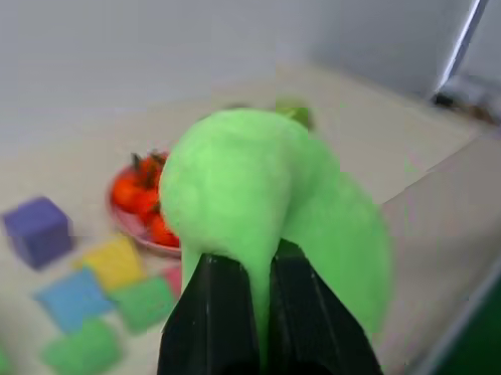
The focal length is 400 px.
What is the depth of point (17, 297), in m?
0.362
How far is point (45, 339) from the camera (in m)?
0.331
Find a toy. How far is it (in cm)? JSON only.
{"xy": [37, 227], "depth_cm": 36.9}
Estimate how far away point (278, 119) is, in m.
0.111
